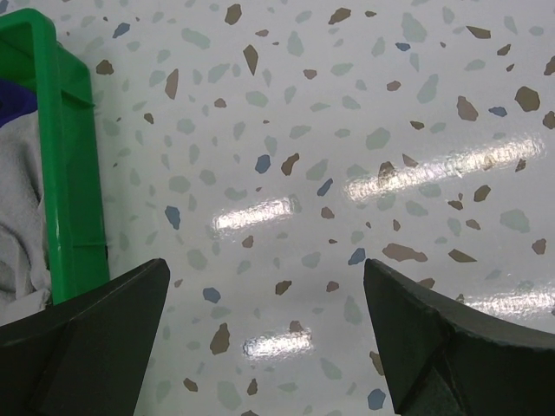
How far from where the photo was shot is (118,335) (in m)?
0.102

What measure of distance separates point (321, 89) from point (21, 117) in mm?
260

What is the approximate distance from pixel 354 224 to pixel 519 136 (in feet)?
0.431

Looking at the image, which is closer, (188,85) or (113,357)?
(113,357)

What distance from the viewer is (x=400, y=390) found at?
106 millimetres

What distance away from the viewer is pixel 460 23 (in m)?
0.250

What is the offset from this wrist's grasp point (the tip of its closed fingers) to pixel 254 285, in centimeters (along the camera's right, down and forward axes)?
(-1.4, 3.5, 12.0)

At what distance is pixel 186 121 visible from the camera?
29.1 centimetres

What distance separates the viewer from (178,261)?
0.283m

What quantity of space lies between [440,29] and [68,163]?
30.4 centimetres

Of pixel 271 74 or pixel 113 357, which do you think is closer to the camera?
pixel 113 357

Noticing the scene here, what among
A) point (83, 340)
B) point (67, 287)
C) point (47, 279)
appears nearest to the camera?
point (83, 340)

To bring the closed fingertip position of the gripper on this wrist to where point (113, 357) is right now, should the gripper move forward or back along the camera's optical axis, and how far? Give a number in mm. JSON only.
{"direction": "back", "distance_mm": 49}

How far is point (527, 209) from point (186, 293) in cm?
26.3

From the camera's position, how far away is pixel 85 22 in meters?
0.321

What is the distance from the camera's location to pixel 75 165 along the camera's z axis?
0.272 m

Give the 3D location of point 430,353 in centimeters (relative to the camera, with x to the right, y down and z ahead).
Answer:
(3.7, 3.6, 8.5)

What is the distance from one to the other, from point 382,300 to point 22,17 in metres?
0.326

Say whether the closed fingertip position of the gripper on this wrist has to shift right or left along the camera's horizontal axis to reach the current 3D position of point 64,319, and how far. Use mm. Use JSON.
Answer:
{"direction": "left", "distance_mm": 46}

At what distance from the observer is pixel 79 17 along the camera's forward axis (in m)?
0.323

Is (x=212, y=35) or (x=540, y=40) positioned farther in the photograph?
(x=212, y=35)

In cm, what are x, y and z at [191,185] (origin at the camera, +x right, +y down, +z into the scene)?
(-7.8, -2.1, 28.6)

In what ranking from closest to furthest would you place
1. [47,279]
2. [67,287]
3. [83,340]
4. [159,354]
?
[83,340] → [67,287] → [47,279] → [159,354]

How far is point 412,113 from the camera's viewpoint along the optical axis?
0.830 feet

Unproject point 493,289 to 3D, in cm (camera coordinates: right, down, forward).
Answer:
(14.7, 5.5, 23.3)

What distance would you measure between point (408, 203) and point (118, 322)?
209mm

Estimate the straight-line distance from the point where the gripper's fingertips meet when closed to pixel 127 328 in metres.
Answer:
0.060
